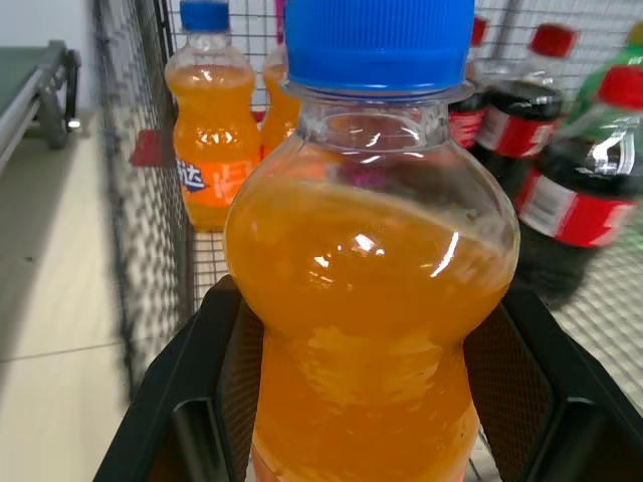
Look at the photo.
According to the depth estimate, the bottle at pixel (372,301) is 64 mm from the camera.
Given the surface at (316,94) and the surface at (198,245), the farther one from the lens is the surface at (198,245).
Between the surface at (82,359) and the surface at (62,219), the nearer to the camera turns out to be the surface at (82,359).
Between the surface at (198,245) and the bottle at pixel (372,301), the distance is 265 mm.
